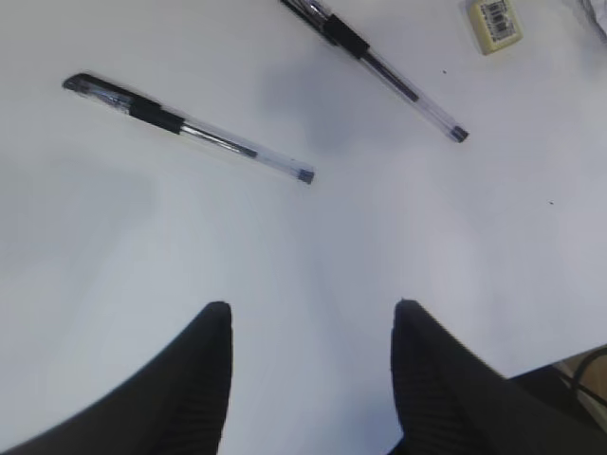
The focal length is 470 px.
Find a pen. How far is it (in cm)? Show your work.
Position in the image: (134, 104)
Endpoints: (68, 78), (313, 178)
Size in the image = √((313 − 68)² + (178 − 78)²) = 265 px
True size ≈ 14.9 cm
Distance from the camera = focal length × true size / size in the image = 470 × 14.9 / 265 = 26.4 cm
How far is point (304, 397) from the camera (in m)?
0.291
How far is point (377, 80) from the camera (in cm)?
28.9
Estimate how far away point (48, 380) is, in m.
0.272
